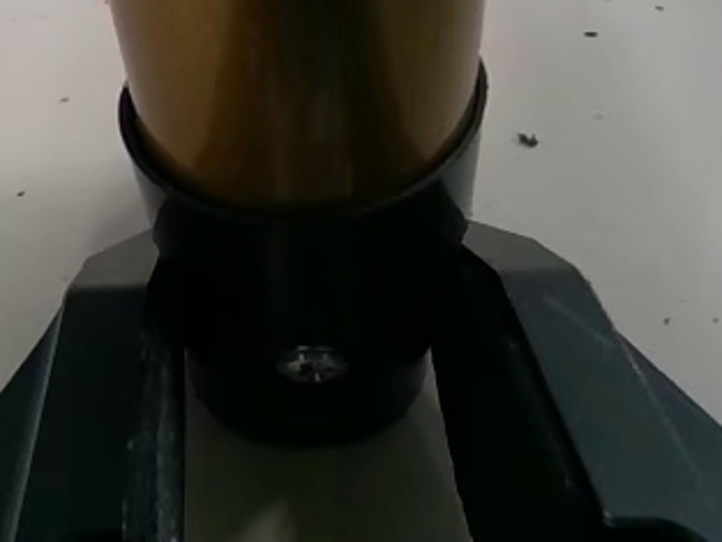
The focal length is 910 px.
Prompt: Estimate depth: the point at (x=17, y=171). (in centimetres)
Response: I'd say 12.3 cm.

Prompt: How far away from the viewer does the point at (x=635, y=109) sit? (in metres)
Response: 0.139 m or so.

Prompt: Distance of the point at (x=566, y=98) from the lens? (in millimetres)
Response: Depth: 140 mm.

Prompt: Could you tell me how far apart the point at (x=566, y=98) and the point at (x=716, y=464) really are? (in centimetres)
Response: About 8.2 cm apart.

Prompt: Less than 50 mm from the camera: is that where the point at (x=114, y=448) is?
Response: no

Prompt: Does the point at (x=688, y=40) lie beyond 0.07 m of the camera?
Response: yes

